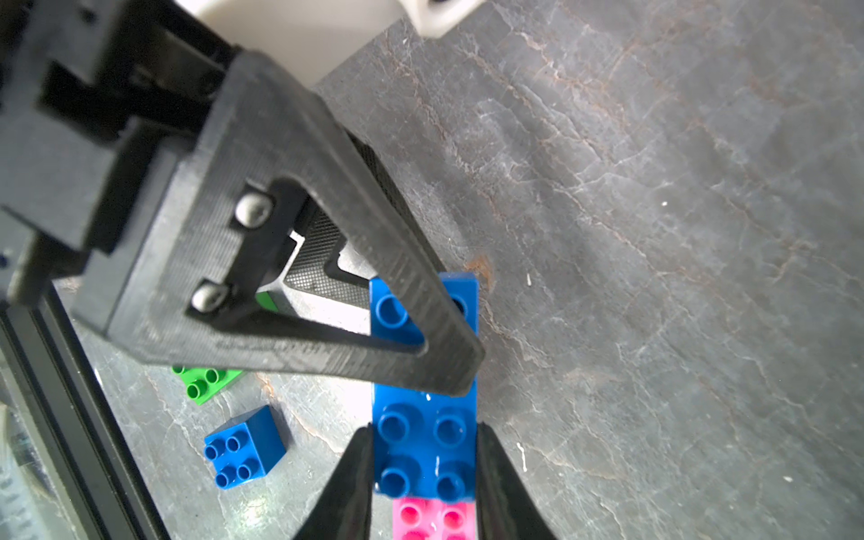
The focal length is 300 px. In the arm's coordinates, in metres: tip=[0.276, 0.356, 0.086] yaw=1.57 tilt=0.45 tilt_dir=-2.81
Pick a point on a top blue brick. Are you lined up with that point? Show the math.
Top blue brick: pixel (423, 448)
Spot straight below the gripper: (426, 442)
Gap right in the picture: about 0.000 m
Gap up in the picture: about 0.002 m
Picture right, in the arm's axes = (cos(yaw), sin(yaw)) = (cos(1.57), sin(1.57)) = (0.001, 1.000)
Picture up, in the arm's axes = (-sin(yaw), cos(yaw)) = (-1.000, 0.001)
Move = gap right * picture right + gap up * picture up = 0.000 * (0.001, 1.000) + 0.002 * (-1.000, 0.001) = (-0.002, 0.000) m
New position = tip + move = (0.276, 0.356) + (-0.002, 0.000) = (0.274, 0.356) m
Length of the move = sqrt((-0.002)^2 + 0.000^2) = 0.002 m
Lined up (within 0.02 m)? 0.002 < 0.02, so yes
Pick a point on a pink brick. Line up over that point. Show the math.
Pink brick: pixel (433, 519)
Spot straight below the gripper: (426, 442)
Gap right in the picture: about 0.002 m
Gap up in the picture: about -0.021 m
Picture right, in the arm's axes = (cos(yaw), sin(yaw)) = (cos(1.57), sin(1.57)) = (0.001, 1.000)
Picture up, in the arm's axes = (-sin(yaw), cos(yaw)) = (-1.000, 0.001)
Move = gap right * picture right + gap up * picture up = 0.002 * (0.001, 1.000) + (-0.021) * (-1.000, 0.001) = (0.021, 0.002) m
New position = tip + move = (0.276, 0.356) + (0.021, 0.002) = (0.297, 0.358) m
Length of the move = sqrt(0.021^2 + 0.002^2) = 0.021 m
Lined up before moving (within 0.02 m)? 0.021 >= 0.02, so no
